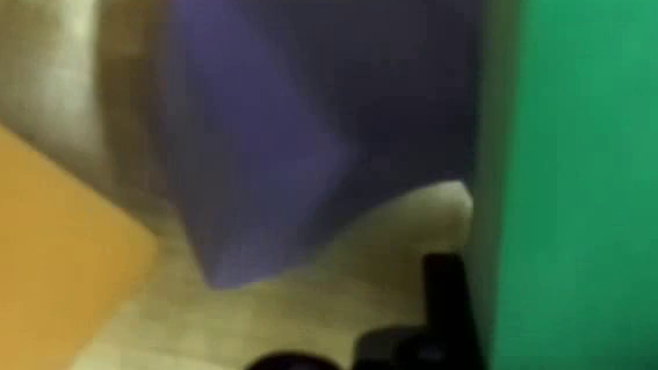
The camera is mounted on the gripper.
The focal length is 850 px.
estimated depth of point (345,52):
0.143 meters
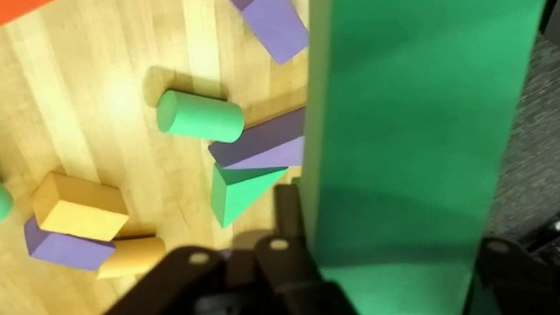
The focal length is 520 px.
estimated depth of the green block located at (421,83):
0.106 meters
